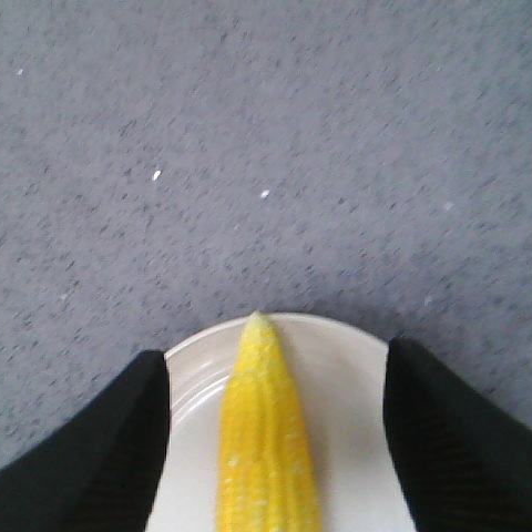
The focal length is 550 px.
L/R of the cream plate seen at [348, 399] w.r.t. gripper	right
wrist frame vert delta from the gripper axis to the cream plate seen at [348, 399]	down by 10.8 cm
the cream plate seen at [348, 399] axial distance ahead of gripper	13.3 cm
